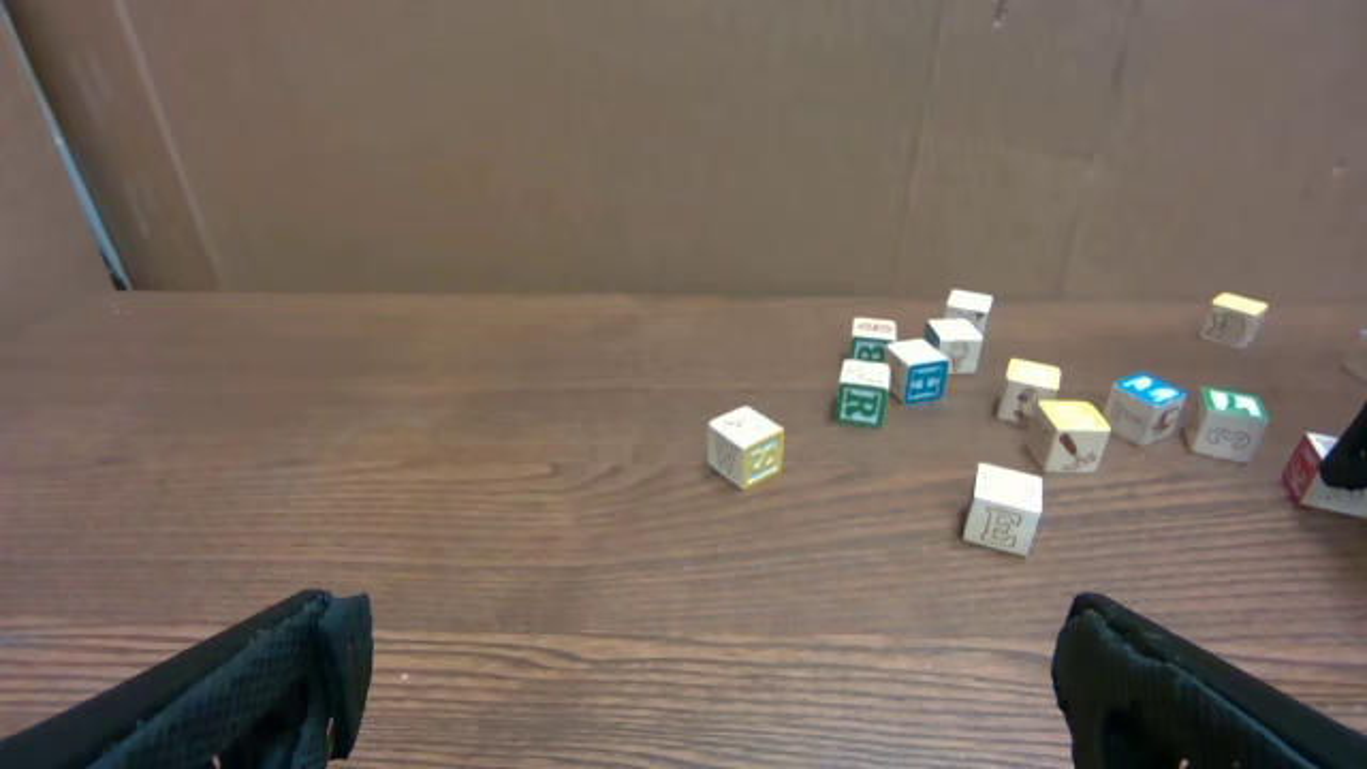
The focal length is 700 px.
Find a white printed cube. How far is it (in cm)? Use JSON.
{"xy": [742, 434], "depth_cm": 38.0}
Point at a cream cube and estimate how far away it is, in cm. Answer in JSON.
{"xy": [1032, 377], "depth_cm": 43.2}
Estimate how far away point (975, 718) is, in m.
0.265
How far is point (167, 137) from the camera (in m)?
0.628
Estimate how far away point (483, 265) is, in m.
0.658
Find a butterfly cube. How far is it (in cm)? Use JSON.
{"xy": [1145, 402], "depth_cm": 40.8}
